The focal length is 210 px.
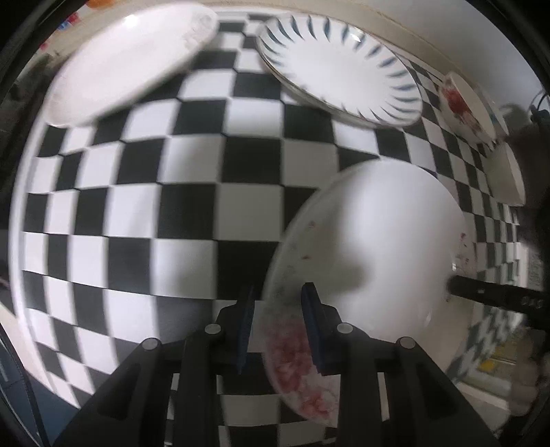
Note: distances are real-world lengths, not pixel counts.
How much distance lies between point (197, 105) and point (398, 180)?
171 mm

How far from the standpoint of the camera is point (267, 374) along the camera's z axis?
133mm

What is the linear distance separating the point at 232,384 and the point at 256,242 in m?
0.11

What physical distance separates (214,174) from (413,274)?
180mm

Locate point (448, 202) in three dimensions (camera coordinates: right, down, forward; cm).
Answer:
(15.0, -2.7, 13.5)

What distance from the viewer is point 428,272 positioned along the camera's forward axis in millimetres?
152

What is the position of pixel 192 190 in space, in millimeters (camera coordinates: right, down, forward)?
(-59, -30, 138)

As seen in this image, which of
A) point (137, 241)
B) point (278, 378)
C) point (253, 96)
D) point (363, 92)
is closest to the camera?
point (278, 378)

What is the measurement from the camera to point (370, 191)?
13.3 centimetres

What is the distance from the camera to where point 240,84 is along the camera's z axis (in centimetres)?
15.2

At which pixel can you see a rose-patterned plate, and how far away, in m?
(375, 241), 0.143 m

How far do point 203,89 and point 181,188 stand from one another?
0.10 meters

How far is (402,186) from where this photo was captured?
0.441 feet

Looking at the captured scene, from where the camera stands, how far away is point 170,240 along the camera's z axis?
0.13 metres

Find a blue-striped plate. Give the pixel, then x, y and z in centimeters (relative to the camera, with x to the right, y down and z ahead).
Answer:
(340, 69), at (7.3, -18.4, 17.4)

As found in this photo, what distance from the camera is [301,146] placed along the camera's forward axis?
0.507 ft

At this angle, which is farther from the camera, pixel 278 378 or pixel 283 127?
pixel 283 127

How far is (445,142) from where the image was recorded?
193 millimetres

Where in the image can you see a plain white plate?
[130,65]

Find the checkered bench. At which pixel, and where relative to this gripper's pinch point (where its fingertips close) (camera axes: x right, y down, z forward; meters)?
[193, 213], offset (-0.057, -0.048, 0.006)

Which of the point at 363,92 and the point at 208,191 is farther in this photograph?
the point at 363,92
